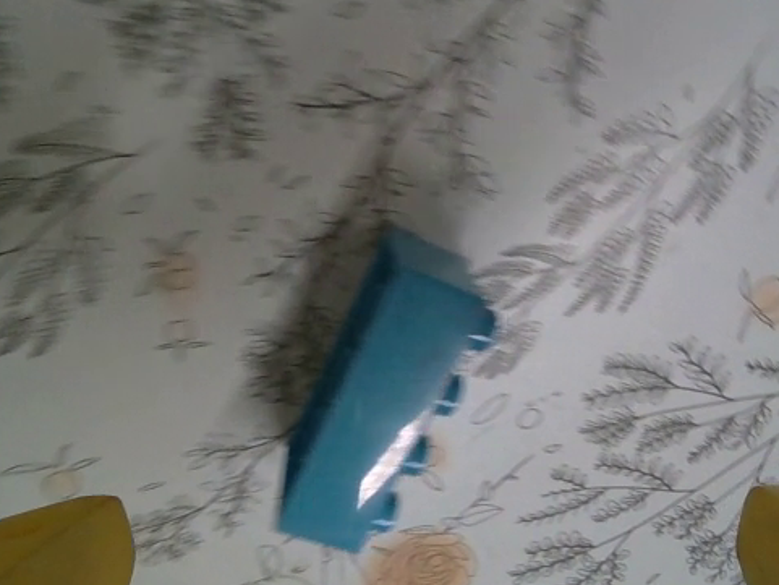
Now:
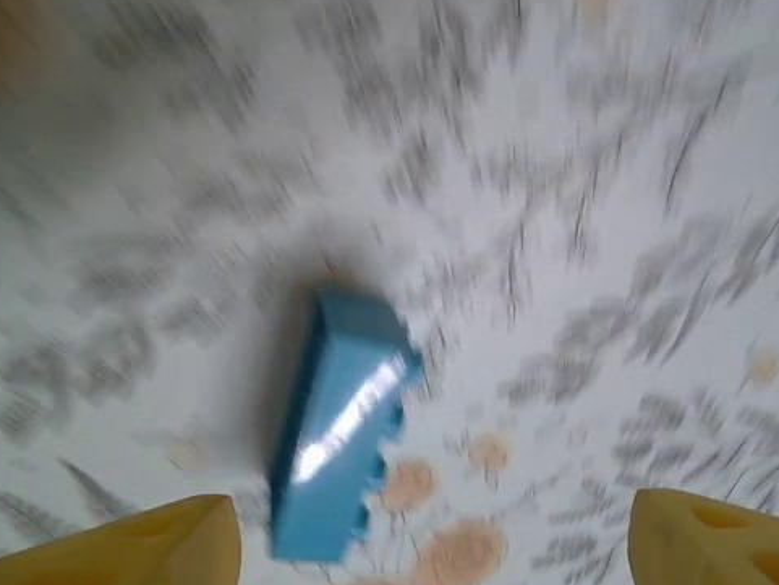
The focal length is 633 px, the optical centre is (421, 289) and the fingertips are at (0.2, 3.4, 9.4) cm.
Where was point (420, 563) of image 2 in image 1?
[367, 583]
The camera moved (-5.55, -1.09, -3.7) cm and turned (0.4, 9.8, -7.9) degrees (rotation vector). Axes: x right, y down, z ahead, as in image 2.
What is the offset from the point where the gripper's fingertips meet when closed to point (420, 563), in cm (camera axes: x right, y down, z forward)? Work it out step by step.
In image 1: (367, 583)
Lens distortion: small
Corrected for the turn = (367, 583) rotated by (-0.4, -9.8, 7.9) degrees = (213, 581)
Parallax in x = 213 - 420 = -207 px
Pixels from centre = 213 - 421 = -208 px
Depth = (focal length * move right - pixels from centre * move ahead) / parallax = (633 * (-5.55) - (-208) * (-3.7)) / (-207) = (-3513.15 - 769.6) / (-207) = -4282.75 / (-207) = 20.7 cm
Right of the camera = (x - centre x) * depth / focal length = (420 - 421) * 20.7 / 633 = 0.0 cm
Down from the camera = (y - centre y) * depth / focal length = (563 - 289) * 20.7 / 633 = 9.0 cm
Offset = (right, down, depth) - fingertips = (0.0, 9.0, 20.7) - (0.2, 3.4, 9.4) = (-0.2, 5.6, 11.3) cm
Between the fingers? no
